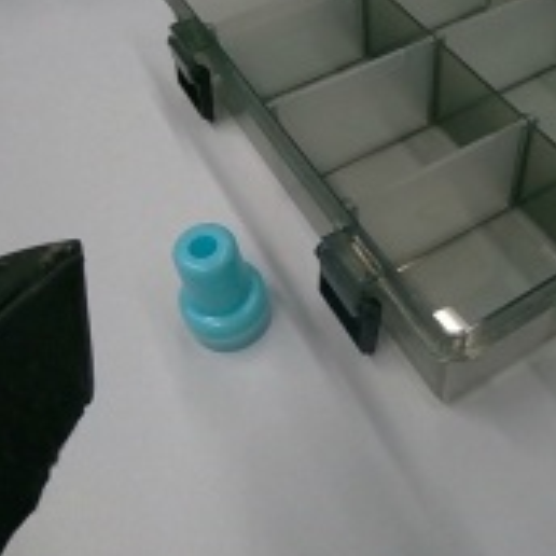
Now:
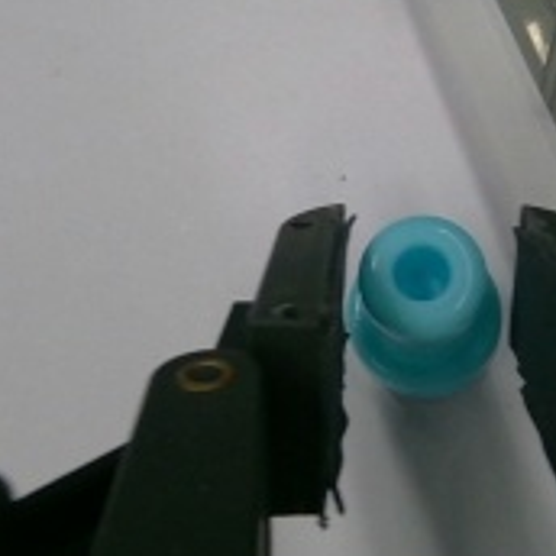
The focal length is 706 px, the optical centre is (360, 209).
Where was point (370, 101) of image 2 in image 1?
[186, 208]
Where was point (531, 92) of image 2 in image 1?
[278, 187]
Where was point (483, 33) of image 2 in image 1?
[248, 163]
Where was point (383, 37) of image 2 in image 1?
[190, 174]
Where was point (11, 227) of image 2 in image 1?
out of view
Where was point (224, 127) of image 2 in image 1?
[98, 238]
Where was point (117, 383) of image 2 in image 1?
hidden
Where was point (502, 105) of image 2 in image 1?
[262, 196]
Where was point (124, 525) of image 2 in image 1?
on the gripper
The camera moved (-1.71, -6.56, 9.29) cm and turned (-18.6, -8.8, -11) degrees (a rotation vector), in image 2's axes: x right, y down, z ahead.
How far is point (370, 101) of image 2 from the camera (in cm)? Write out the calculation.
Match in image 1: (186, 208)
Lens distortion: small
Without the rotation = (186, 208) rotated by (18.6, 8.8, 11) degrees = (317, -50)
Shift in y = -50 - 101 = -151 px
Pixels from centre = -50 - 209 = -259 px
Depth = (focal length * move down - pixels from centre * move ahead) / shift = (706 * (-6.56) - (-259) * 9.29) / (-151) = (-4631.36 - (-2406.11)) / (-151) = -2225.25 / (-151) = 14.7 cm
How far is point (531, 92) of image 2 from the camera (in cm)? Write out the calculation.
Match in image 1: (278, 187)
Lens distortion: small
Without the rotation = (278, 187) rotated by (18.6, 8.8, 11) degrees = (414, -57)
Shift in y = -57 - 92 = -149 px
Pixels from centre = -57 - 209 = -266 px
Depth = (focal length * move down - pixels from centre * move ahead) / shift = (706 * (-6.56) - (-266) * 9.29) / (-149) = (-4631.36 - (-2471.14)) / (-149) = -2160.22 / (-149) = 14.5 cm
